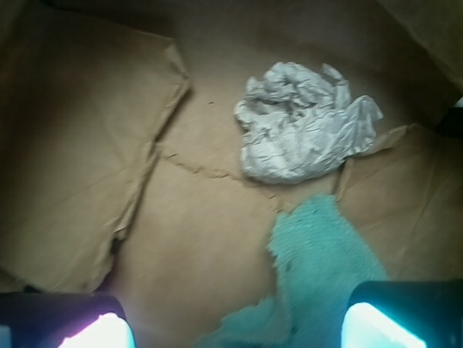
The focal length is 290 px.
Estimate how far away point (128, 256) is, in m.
0.162
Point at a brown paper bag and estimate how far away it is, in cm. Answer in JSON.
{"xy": [196, 233], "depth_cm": 16.3}
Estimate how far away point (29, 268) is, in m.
0.158
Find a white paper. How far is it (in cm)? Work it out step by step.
Location: (303, 128)
Endpoints: (301, 64), (317, 177)
Size in the image = sqrt((317 - 301)^2 + (177 - 64)^2) = 114 px
Physical size ≈ 5.4 cm
Depth = focal length * physical size / size in the image = 290 * 5.4 / 114 = 13.7 cm
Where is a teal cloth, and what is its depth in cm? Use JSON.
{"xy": [311, 313], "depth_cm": 13.3}
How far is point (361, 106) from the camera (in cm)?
12.1
